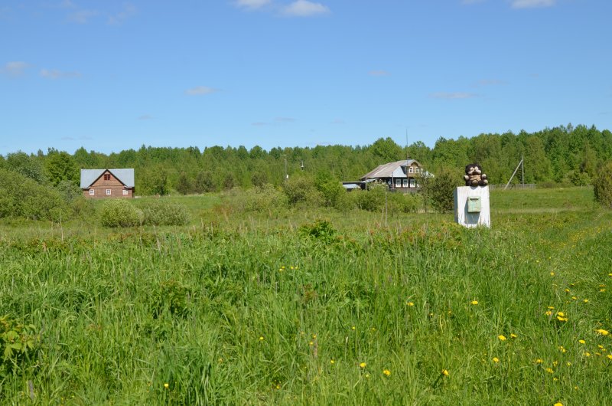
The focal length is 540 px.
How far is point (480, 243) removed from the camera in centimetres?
759

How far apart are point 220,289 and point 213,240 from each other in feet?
8.09

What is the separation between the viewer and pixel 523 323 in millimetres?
5004

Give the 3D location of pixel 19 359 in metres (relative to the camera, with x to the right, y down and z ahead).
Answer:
(-2.07, 1.13, 3.87)

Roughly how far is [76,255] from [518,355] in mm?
5328

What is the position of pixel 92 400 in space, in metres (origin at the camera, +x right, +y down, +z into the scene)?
(-1.41, 1.30, 3.53)

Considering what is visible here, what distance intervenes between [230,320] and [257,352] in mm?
617

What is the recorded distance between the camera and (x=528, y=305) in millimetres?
5211

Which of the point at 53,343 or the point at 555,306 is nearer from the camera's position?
the point at 53,343

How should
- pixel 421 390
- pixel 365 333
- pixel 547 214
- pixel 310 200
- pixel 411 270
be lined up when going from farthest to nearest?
pixel 310 200
pixel 547 214
pixel 411 270
pixel 365 333
pixel 421 390

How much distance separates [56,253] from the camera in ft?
22.8

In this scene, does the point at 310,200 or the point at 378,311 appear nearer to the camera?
the point at 378,311

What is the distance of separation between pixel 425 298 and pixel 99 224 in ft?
115

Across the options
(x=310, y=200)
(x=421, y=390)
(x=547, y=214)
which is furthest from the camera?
(x=310, y=200)

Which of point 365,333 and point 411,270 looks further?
point 411,270

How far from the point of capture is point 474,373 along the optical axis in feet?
13.2

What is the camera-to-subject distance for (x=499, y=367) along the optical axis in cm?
410

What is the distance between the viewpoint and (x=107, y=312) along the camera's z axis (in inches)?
184

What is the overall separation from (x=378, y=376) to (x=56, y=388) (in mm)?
2248

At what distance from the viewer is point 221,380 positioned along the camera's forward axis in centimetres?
354

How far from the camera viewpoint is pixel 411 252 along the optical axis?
21.9 ft

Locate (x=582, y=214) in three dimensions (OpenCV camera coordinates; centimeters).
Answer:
(1371, 59, 2659)

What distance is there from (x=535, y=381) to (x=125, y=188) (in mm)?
77905
